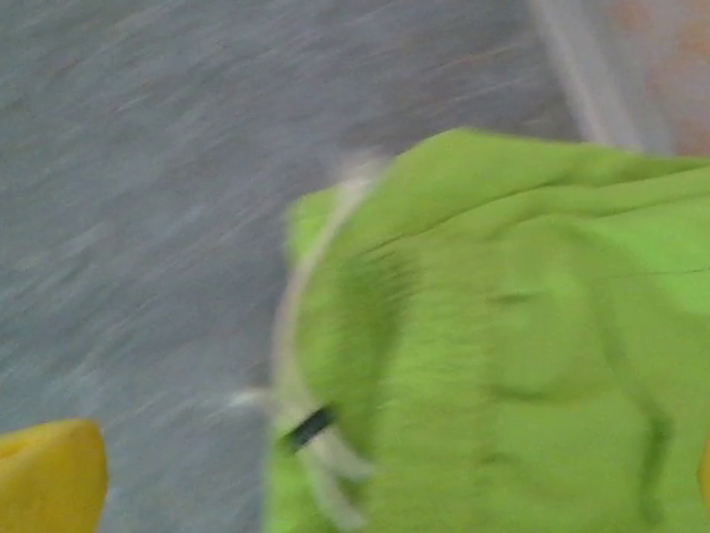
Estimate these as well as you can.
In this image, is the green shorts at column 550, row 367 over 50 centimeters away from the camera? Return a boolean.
False
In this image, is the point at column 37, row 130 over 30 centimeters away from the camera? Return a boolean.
True
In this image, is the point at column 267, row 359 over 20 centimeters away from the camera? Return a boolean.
True
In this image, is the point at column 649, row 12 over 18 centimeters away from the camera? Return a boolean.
True
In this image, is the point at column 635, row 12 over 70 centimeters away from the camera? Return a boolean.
False
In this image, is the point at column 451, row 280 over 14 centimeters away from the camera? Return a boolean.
True
